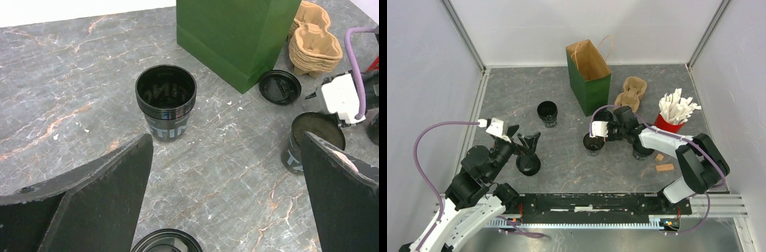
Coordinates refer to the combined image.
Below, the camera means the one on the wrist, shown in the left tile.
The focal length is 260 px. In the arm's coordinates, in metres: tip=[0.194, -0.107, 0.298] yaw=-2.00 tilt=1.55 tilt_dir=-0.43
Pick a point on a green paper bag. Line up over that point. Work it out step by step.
Green paper bag: at (240, 15)
Going straight down, the gripper lands at: (197, 244)
Offset right in the picture ≈ 0.040 m
Offset up in the picture ≈ 0.314 m
Picture right, in the arm's axes = (cos(yaw), sin(yaw)) = (cos(-2.00), sin(-2.00)) = (-0.416, -0.909)
Picture up, in the arm's axes = (-sin(yaw), cos(yaw)) = (0.909, -0.416)
Move = offset right · picture right + offset up · picture up = 0.040 · (-0.416, -0.909) + 0.314 · (0.909, -0.416) = (0.269, -0.167) m
Goal = tip + move = (0.194, -0.107) + (0.269, -0.167) = (0.463, -0.274) m
Distance to move = √(0.269² + (-0.167)²) = 0.317 m
Lined up to begin with (within 0.02 m)? 0.317 ≥ 0.02, so no
